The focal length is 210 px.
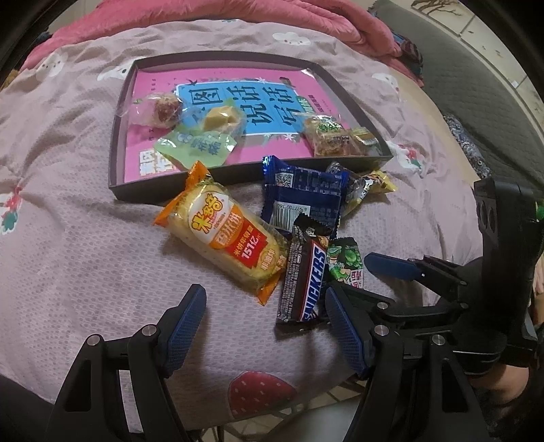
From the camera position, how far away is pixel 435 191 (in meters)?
0.283

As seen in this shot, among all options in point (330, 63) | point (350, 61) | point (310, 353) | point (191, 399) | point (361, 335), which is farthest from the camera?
point (350, 61)

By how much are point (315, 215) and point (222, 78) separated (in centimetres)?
23.8

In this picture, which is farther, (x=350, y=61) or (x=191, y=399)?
(x=350, y=61)

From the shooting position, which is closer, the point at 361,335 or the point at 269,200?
the point at 361,335

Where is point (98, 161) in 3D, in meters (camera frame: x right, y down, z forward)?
(-0.160, -0.068, 0.142)

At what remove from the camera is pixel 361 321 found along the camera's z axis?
0.268 ft

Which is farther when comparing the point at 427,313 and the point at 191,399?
the point at 191,399

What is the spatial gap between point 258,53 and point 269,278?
1.073 feet

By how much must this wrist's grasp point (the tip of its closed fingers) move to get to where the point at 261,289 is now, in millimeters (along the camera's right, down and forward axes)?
(-4, 7, 20)

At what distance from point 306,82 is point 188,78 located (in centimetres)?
18.8

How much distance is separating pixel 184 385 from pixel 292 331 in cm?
9.3

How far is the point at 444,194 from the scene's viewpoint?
28.5cm

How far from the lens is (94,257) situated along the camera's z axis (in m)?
0.113

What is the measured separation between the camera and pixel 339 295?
10.6 cm

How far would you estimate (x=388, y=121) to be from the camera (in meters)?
0.310

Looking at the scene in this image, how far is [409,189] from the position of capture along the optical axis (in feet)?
0.811

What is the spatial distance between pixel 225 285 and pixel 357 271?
106 millimetres

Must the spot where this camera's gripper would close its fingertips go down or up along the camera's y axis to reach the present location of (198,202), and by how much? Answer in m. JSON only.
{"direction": "up", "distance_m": 0.053}

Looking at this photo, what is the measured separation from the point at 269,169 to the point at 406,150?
0.997 feet

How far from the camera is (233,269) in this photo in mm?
135

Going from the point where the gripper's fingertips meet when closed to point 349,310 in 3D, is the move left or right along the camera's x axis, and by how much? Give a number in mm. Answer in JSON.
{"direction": "right", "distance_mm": 39}

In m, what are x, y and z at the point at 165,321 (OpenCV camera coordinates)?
(-0.046, 0.040, 0.080)

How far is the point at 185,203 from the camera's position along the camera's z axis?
11.9 centimetres

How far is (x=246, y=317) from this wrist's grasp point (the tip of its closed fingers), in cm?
3.3

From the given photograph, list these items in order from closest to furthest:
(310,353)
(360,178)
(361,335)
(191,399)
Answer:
(361,335) < (191,399) < (310,353) < (360,178)

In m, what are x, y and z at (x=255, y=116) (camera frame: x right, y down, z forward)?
(-0.014, -0.134, 0.214)
